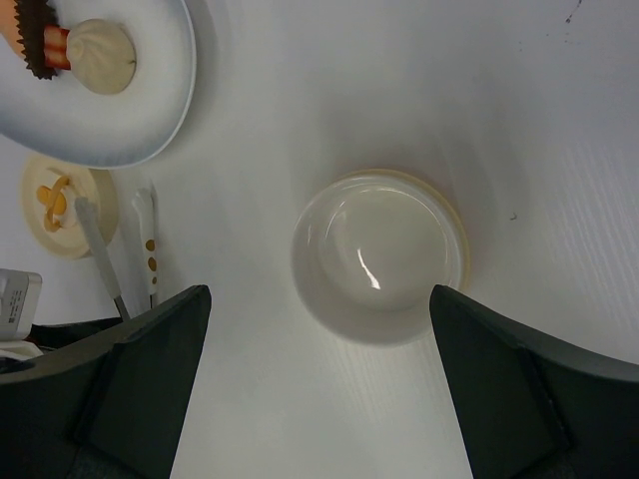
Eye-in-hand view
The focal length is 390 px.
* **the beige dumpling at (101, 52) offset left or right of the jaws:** Left by 18.2 cm.
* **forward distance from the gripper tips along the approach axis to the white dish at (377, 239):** 10.7 cm.
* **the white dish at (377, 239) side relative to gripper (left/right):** Right.
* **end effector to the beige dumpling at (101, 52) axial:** 24.9 cm.
